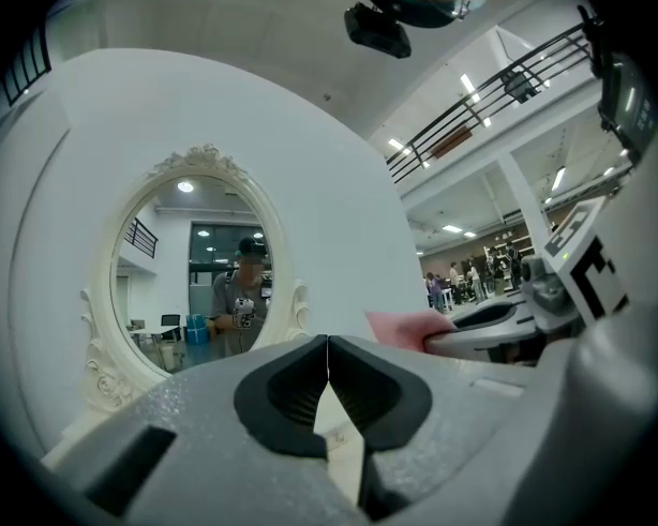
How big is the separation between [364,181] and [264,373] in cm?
90.5

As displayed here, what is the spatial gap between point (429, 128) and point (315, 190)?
136.73 inches

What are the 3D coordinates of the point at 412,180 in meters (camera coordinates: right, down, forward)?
(1.561, -1.539, 2.637)

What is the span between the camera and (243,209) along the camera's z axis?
1.395 feet

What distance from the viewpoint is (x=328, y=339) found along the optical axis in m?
0.102

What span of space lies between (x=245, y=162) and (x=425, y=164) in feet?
11.223

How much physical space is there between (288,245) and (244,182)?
0.770 ft

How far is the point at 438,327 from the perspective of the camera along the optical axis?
5.27 inches

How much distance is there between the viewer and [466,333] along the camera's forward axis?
0.108m

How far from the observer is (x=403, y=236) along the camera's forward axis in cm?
85.2

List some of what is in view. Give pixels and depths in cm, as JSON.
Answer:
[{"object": "cloth", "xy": [407, 327], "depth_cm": 14.8}]

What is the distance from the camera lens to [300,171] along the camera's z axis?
0.570 metres

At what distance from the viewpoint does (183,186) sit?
337 millimetres

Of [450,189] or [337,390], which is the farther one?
[450,189]

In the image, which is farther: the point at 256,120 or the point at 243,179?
the point at 256,120

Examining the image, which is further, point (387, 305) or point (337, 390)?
point (387, 305)

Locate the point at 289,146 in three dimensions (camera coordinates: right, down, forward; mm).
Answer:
(-161, -487, 572)

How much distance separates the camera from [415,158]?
263.8 centimetres
